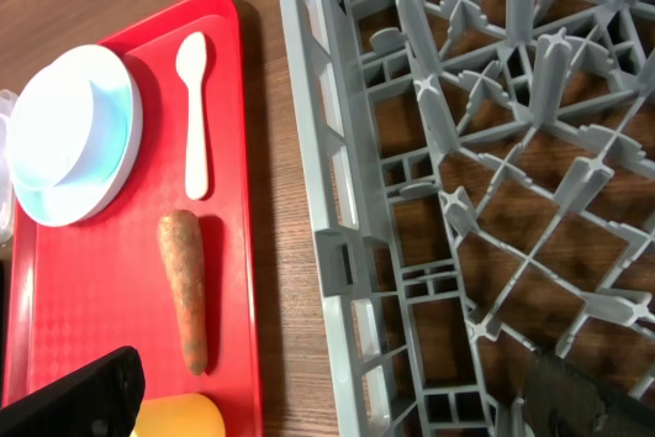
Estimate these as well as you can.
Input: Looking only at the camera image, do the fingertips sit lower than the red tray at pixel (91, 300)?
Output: Yes.
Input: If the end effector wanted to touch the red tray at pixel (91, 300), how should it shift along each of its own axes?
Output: Left: 9.1 in, down: 6.0 in, forward: 9.4 in.
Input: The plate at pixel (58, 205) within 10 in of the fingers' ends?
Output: No.
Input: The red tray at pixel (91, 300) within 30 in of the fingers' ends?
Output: Yes.
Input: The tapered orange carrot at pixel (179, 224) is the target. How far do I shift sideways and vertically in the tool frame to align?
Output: Left: 4.7 in, down: 2.3 in.
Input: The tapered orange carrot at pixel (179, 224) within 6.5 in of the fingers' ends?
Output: No.
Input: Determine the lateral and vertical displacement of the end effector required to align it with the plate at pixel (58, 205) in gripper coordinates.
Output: Left: 10.6 in, down: 3.0 in.
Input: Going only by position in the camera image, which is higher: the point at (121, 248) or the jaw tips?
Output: The point at (121, 248).
